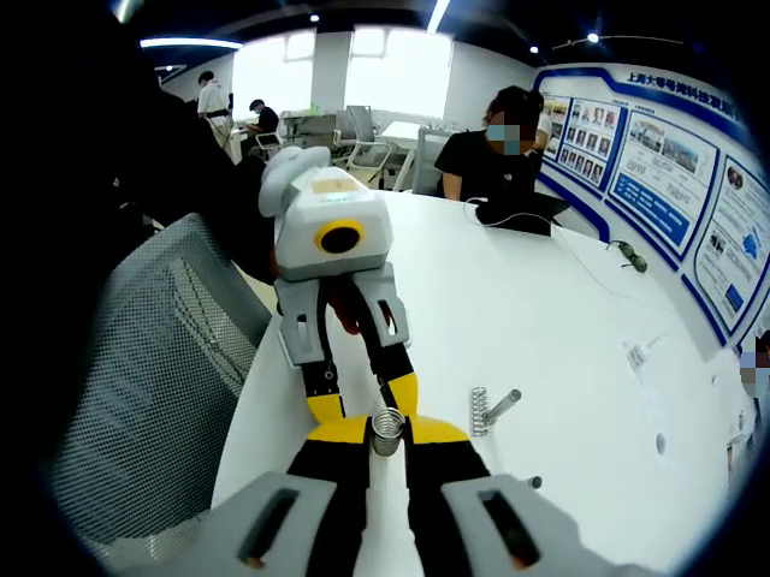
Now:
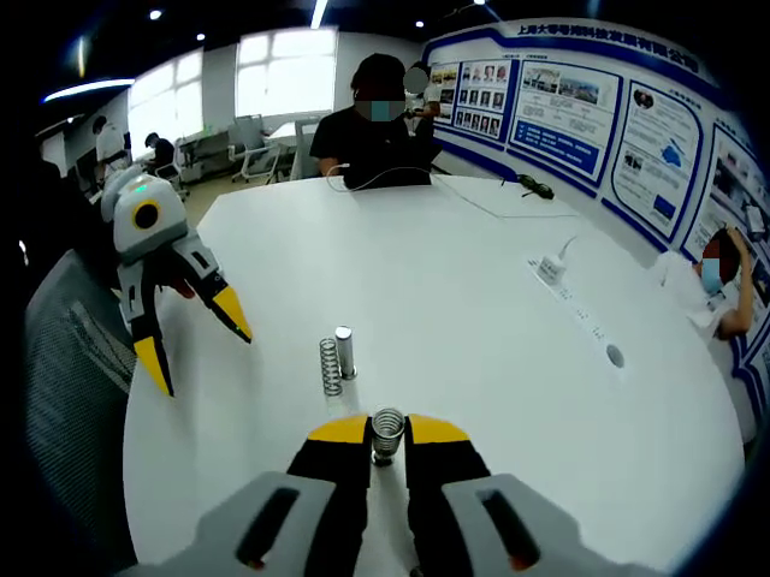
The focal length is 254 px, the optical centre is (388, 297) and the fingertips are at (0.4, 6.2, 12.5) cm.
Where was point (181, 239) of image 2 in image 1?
[369, 273]
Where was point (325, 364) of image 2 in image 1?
[472, 406]
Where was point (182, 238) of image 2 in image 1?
[371, 273]
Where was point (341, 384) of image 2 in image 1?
[484, 427]
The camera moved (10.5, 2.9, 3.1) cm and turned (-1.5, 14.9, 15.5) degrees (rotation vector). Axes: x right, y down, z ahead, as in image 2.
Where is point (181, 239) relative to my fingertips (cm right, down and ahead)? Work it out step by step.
In image 1: (369, 273)
Lens distortion: too large to triangulate
Depth ~ 17.5 cm
Right of the camera ~ -19.5 cm
Down from the camera ~ -5.4 cm
From the fingertips = (right, down, depth) - fingertips = (-19.5, -5.4, 17.5) - (0.4, 6.2, 12.5) = (-19.9, -11.6, 5.0) cm
Would closing now pinch that exact spot? no
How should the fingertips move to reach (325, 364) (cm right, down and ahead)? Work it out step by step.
In image 1: (472, 406)
Lens distortion: too large to triangulate
Depth ~ 21.7 cm
Right of the camera ~ -5.7 cm
Down from the camera ~ 6.0 cm
From the fingertips = (right, down, depth) - fingertips = (-5.7, 6.0, 21.7) - (0.4, 6.2, 12.5) = (-6.1, -0.2, 9.2) cm
Would closing now pinch that exact spot? no
